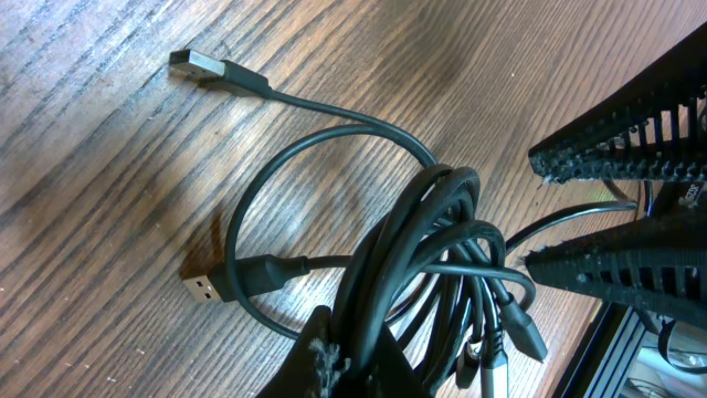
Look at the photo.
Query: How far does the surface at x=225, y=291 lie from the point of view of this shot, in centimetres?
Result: 13.4 cm
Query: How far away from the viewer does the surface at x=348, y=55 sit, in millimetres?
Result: 157 mm
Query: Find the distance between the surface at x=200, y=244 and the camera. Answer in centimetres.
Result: 13.9 cm
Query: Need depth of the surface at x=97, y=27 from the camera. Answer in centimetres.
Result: 11.3 cm
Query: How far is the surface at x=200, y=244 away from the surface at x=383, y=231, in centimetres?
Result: 8.6 cm
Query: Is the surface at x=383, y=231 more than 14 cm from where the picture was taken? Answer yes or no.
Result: no
